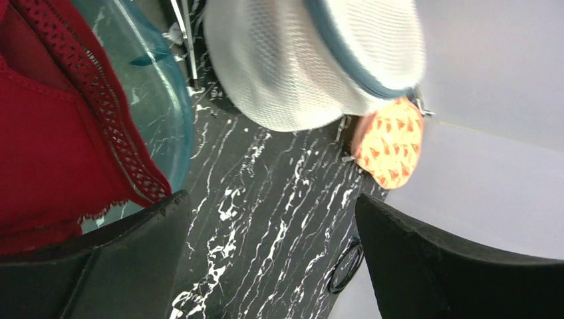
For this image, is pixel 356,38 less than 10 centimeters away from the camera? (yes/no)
No.

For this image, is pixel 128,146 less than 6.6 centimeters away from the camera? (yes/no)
No.

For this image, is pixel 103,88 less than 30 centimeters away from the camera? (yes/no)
Yes.

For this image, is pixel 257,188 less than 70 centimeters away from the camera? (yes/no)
Yes.

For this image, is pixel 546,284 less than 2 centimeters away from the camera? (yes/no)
No.

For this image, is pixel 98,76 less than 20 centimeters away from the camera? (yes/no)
Yes.

